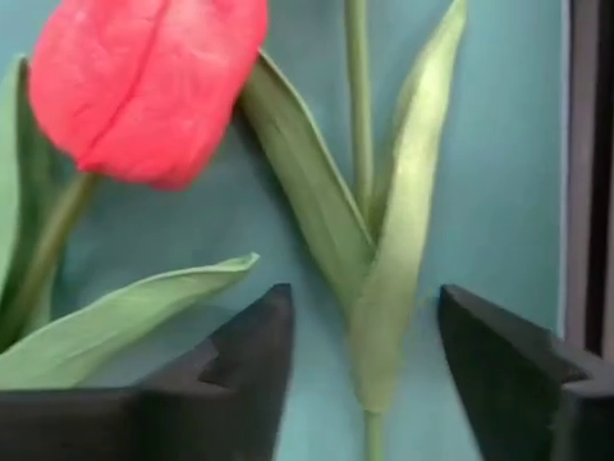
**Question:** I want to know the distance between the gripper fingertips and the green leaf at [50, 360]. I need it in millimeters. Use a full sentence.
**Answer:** The separation between the fingertips and the green leaf at [50, 360] measures 74 millimeters.

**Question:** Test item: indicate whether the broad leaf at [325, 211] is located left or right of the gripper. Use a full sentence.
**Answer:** Relative to the gripper, the broad leaf at [325, 211] is on the left.

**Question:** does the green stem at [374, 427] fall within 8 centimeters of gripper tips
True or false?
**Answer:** true

